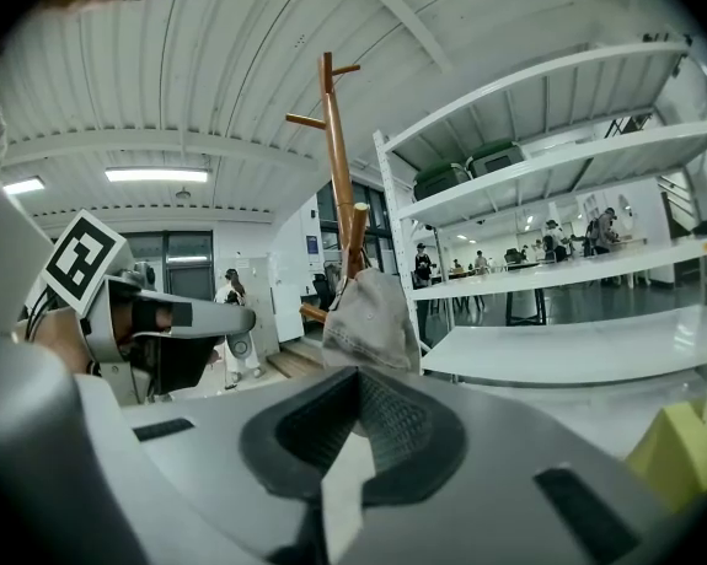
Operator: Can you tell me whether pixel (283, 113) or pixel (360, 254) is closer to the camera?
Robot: pixel (360, 254)
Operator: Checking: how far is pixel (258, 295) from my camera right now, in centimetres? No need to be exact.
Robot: 295 cm
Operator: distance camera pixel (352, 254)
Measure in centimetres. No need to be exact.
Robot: 26 cm
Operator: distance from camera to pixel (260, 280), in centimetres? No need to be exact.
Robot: 299 cm
